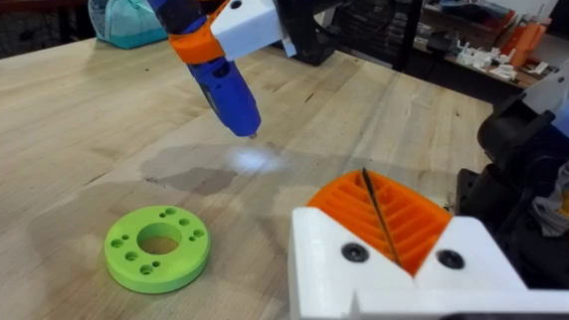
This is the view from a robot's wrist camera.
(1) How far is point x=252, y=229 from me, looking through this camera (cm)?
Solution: 37.4cm
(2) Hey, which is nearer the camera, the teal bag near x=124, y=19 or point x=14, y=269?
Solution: point x=14, y=269
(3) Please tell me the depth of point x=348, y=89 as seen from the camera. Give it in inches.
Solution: 28.0in
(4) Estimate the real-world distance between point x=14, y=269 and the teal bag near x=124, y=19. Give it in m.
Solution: 0.486m
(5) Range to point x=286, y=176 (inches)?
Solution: 17.9in
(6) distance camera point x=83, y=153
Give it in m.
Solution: 0.408m
